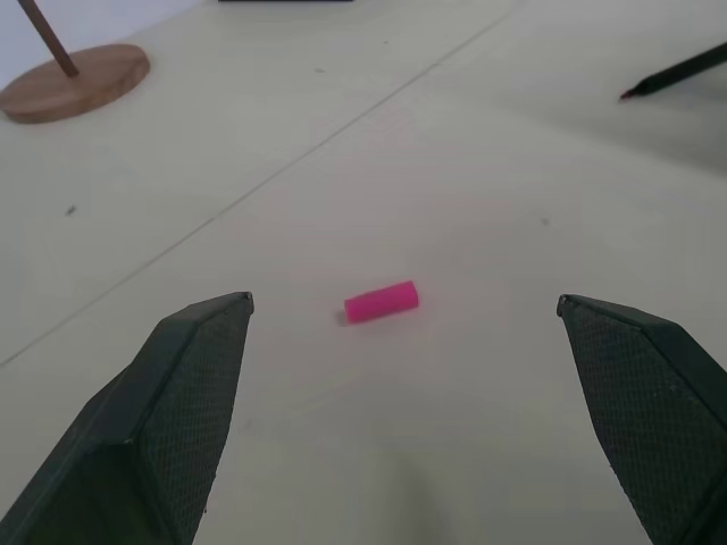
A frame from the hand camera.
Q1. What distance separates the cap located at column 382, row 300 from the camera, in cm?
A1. 19

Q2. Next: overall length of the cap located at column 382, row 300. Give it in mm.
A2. 31

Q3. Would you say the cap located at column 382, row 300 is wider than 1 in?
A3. no

